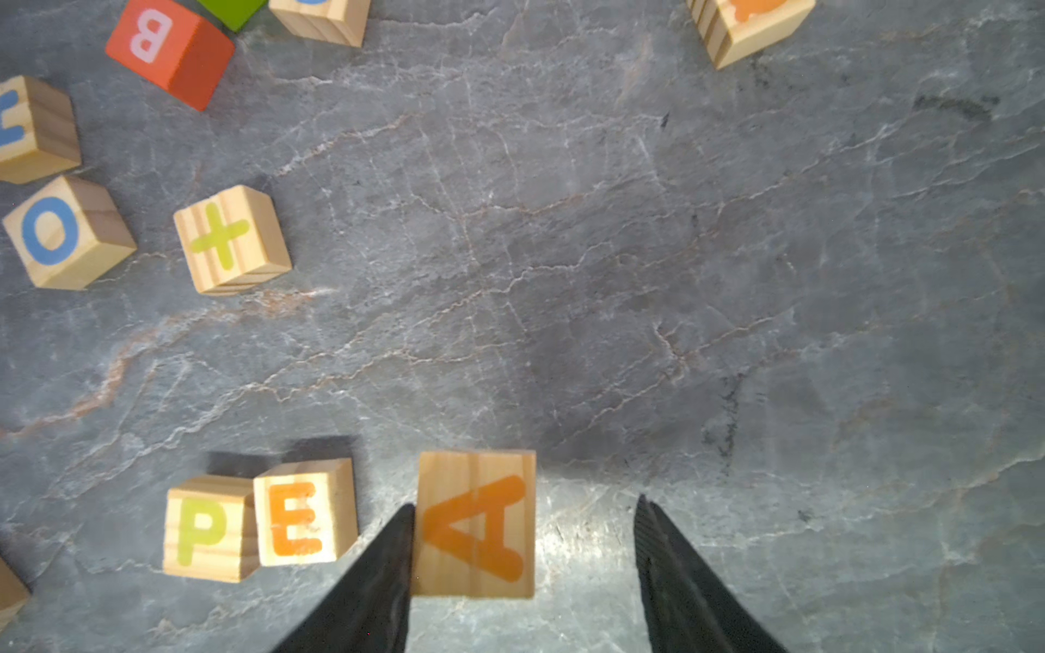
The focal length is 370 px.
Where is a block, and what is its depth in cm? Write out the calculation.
Position in the image: (477, 488)
Endpoints: (417, 522), (534, 524)
Apparent span = √((534 − 417)² + (524 − 522)²) = 117 px
Physical span ≈ 2.6 cm
Depth = focal length × physical span / apparent span = 370 × 2.6 / 117 = 8.2 cm
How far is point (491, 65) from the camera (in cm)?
14.2
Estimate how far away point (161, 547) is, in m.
0.148
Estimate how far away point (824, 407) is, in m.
0.133
